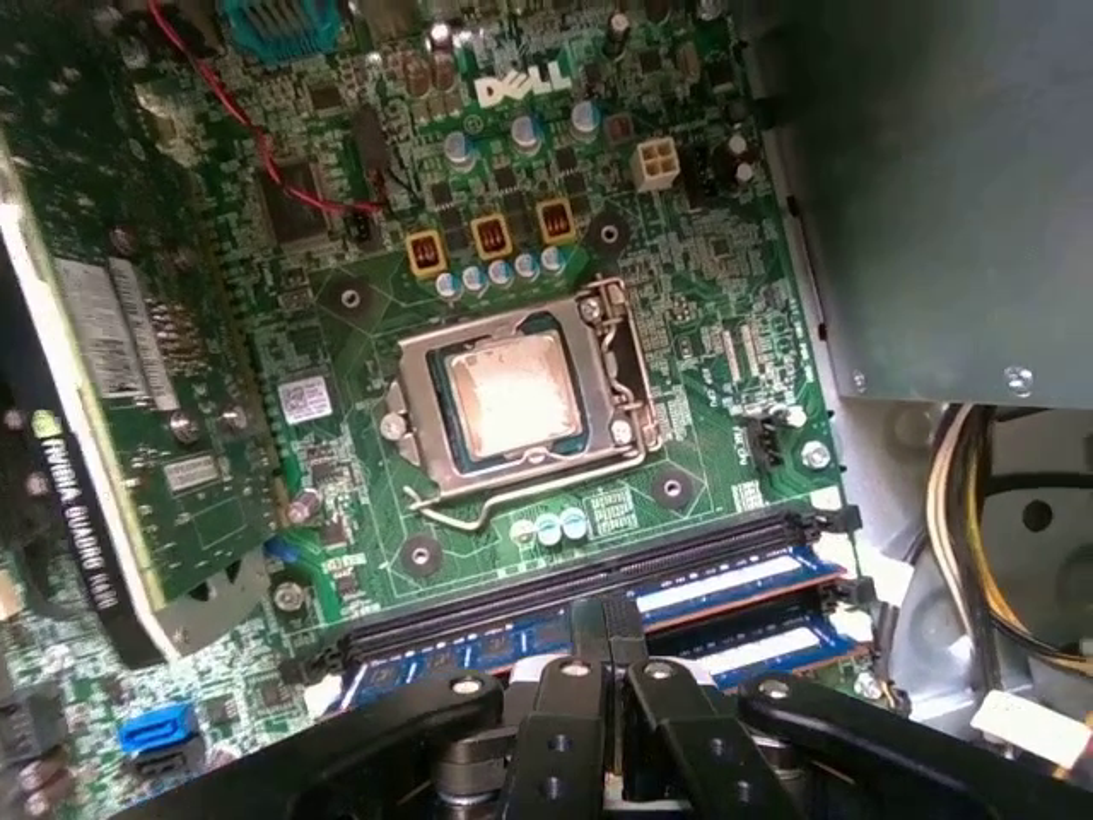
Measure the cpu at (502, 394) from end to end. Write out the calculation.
Physical span ≈ 3.3 cm
Opposite edges: (456, 407), (570, 377)
Span in the image = √((570 − 456)² + (407 − 377)²) = 118 px
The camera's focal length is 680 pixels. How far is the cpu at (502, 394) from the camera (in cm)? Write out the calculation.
Distance from the camera = focal length × physical span ÷ span in the image = 680 × 3.3 ÷ 118 = 19.0 cm
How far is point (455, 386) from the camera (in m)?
0.186
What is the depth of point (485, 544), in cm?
19.4
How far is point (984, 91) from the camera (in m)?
0.121
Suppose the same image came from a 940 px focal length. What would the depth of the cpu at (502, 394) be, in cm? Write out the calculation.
Distance from the camera = focal length × physical span ÷ span in the image = 940 × 3.3 ÷ 118 = 26.3 cm
